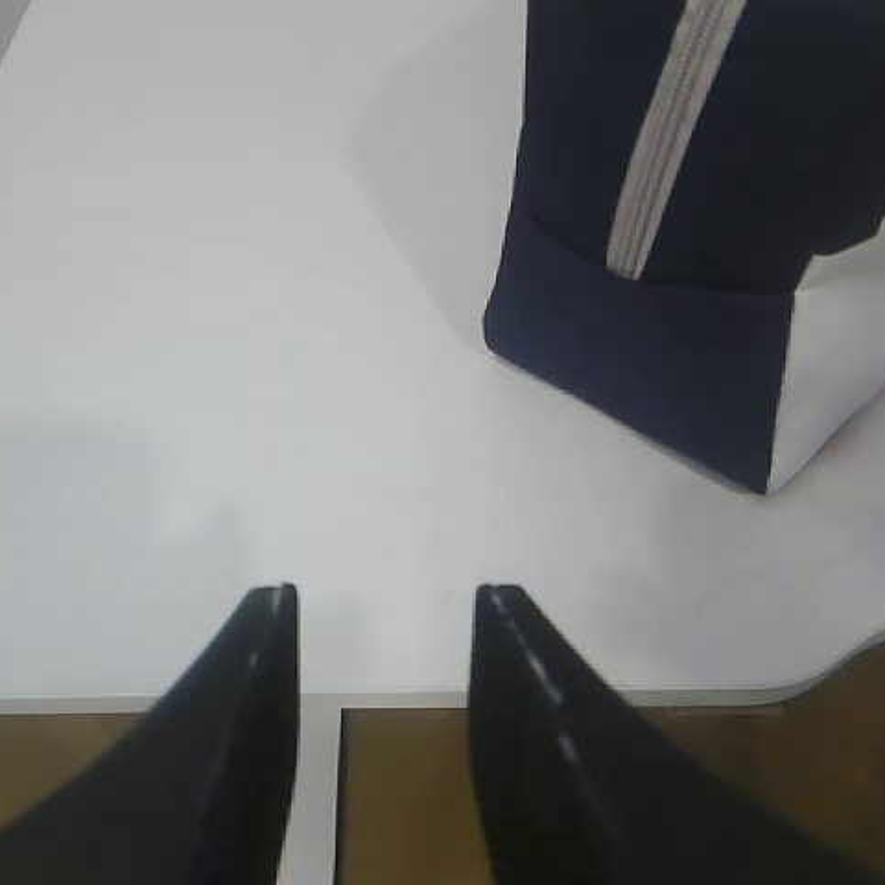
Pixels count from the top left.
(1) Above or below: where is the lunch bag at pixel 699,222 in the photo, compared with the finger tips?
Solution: above
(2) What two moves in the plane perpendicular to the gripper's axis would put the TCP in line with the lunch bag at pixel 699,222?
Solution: right by 8.8 centimeters, up by 3.5 centimeters
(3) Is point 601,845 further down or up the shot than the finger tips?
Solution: down
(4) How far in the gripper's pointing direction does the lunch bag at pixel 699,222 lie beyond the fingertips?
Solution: 15.5 centimeters
